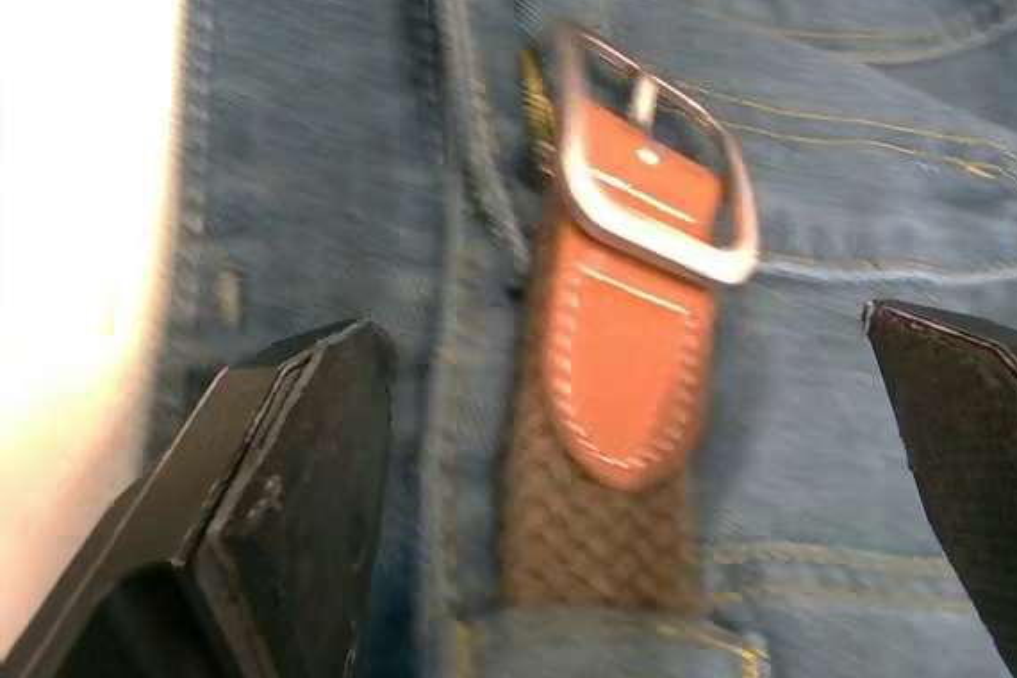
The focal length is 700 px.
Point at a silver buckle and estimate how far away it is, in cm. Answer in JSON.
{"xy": [664, 245], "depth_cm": 12.2}
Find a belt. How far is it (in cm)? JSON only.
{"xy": [628, 279], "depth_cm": 11.9}
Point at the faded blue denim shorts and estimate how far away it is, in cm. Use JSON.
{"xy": [934, 111], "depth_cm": 21.1}
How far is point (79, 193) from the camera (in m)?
0.10
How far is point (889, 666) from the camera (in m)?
0.12
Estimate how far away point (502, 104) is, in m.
0.13
